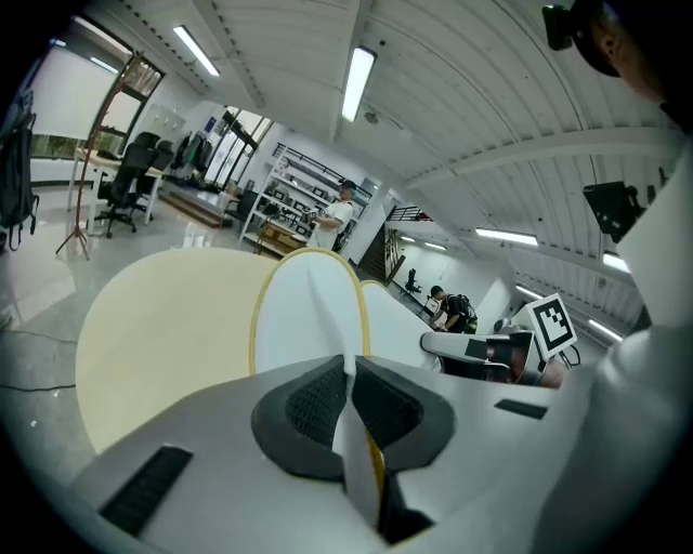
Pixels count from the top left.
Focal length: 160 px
The camera sees point (226, 333) at a depth of 0.29 meters.
From the lens, point (495, 261) is about 3.74 meters away.
Measured point to point, point (495, 261) and point (336, 128) are 5.17 meters apart.
In this photo, of point (400, 163) and point (261, 268), the more distant one is point (400, 163).
The distance from the camera to point (282, 237) comes out to 2.96 meters.
The camera sees point (336, 128) at a depth of 2.41 meters.
Straight-line distance, point (446, 343) to point (282, 237): 3.23 meters.
The camera is separated from point (446, 343) by 0.17 meters.
